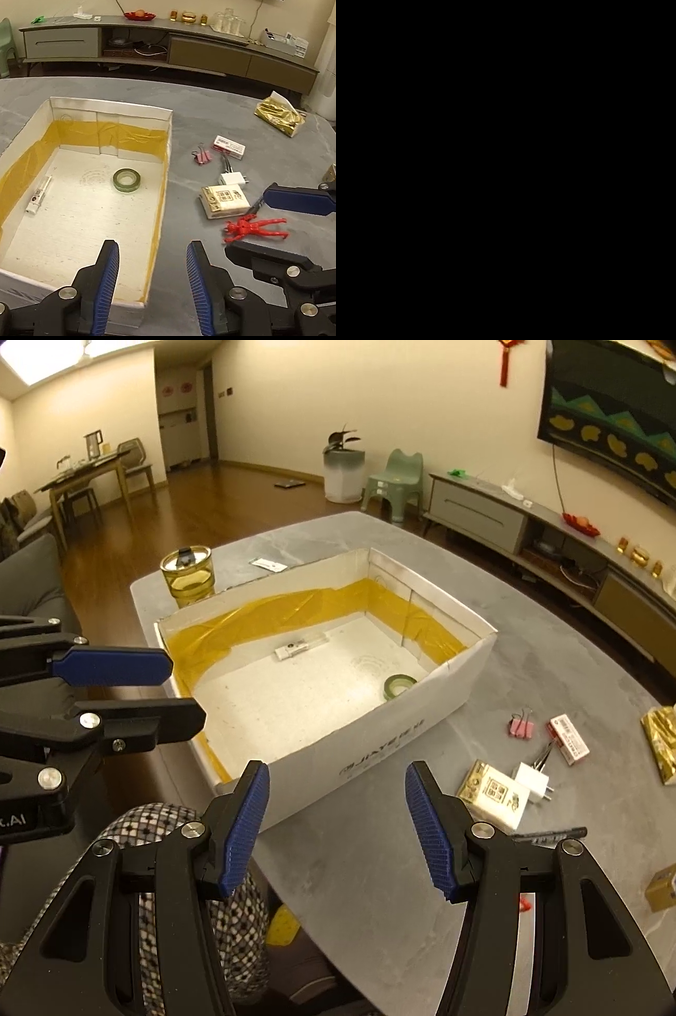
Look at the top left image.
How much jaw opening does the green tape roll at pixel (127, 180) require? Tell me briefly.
50 mm

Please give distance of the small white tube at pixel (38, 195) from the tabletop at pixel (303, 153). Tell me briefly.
Best guess: 628 mm.

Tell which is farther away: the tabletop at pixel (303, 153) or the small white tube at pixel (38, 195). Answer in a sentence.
The tabletop is the farther one.

